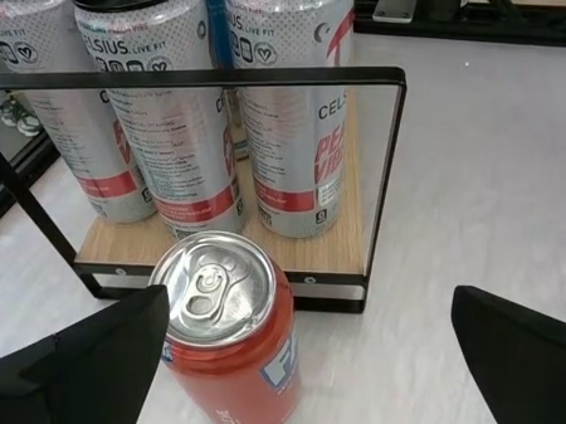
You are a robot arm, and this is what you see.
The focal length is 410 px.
what's the forward distance to the red can near (232, 341) from the fingertips along the tool axis
Answer:
I'd say 31 mm.
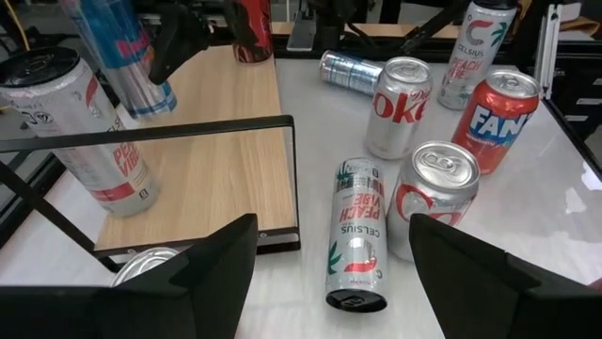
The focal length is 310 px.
what's the forward distance to the red can near (504, 102) from the fingertips along the tool axis
Answer:
I'd say 224 mm.
